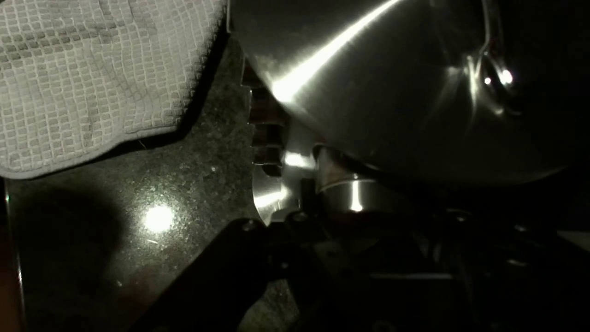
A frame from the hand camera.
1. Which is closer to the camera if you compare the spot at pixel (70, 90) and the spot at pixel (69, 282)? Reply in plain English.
The spot at pixel (69, 282).
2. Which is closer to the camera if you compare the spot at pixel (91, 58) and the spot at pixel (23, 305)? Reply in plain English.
The spot at pixel (23, 305).
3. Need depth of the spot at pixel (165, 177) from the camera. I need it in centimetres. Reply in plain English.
It's about 45.4 cm away.
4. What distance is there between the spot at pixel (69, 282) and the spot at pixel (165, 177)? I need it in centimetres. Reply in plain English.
That's roughly 16.6 cm.
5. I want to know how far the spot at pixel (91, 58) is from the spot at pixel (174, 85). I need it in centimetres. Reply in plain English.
They're about 14.3 cm apart.
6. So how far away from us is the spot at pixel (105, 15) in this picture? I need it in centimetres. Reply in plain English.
Roughly 50.5 cm.
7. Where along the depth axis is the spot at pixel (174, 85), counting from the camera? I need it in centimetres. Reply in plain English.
Somewhere near 45.7 cm.
